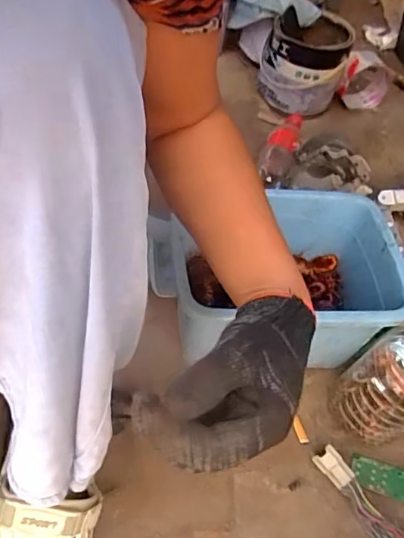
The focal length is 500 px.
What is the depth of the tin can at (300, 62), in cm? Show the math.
Opposite edges: (323, 11), (291, 114)
True span ≈ 22.0 cm
Span in the image = √((323 - 291)² + (114 - 11)²) = 108 px
Distance from the camera = focal length × true span / span in the image = 500 × 22.0 / 108 = 101.9 cm
